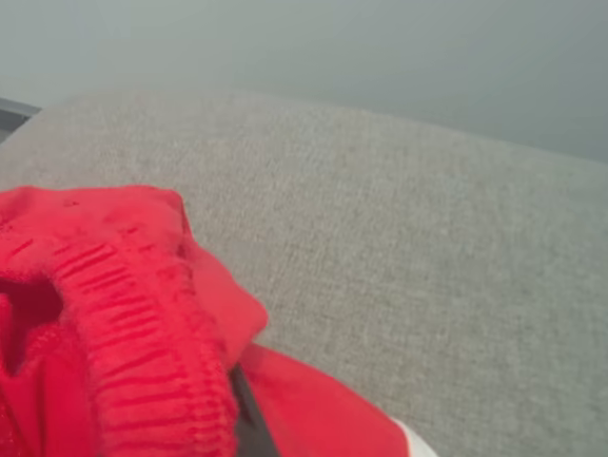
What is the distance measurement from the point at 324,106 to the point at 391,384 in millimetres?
172

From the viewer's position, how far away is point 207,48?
0.589 meters

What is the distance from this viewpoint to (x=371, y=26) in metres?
0.539

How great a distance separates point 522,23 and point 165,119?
36.2 cm

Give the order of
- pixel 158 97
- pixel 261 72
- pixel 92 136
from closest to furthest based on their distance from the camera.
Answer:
1. pixel 92 136
2. pixel 158 97
3. pixel 261 72

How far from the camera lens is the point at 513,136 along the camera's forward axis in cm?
58.3

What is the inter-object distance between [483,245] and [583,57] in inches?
14.45

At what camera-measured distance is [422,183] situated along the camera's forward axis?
256mm

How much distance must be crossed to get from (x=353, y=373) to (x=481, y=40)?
0.434 meters

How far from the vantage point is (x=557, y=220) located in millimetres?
247

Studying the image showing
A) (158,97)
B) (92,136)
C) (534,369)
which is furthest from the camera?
(158,97)

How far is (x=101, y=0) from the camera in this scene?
0.579 meters

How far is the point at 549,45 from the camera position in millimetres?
517

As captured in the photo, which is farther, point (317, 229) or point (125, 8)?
point (125, 8)

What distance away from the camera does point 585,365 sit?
190 millimetres

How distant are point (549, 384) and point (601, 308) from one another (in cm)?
4.5

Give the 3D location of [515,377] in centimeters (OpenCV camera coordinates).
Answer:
(7.0, 5.0, 18.3)

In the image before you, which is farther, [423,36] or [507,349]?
[423,36]

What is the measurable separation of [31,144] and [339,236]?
17.1cm

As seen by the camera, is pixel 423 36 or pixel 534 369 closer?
pixel 534 369

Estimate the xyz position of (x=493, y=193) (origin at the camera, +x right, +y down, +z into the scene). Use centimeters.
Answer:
(8.3, -1.4, 25.7)

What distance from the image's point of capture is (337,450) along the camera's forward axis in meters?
0.117

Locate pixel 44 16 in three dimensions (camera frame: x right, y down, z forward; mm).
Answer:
(-307, -256, 608)
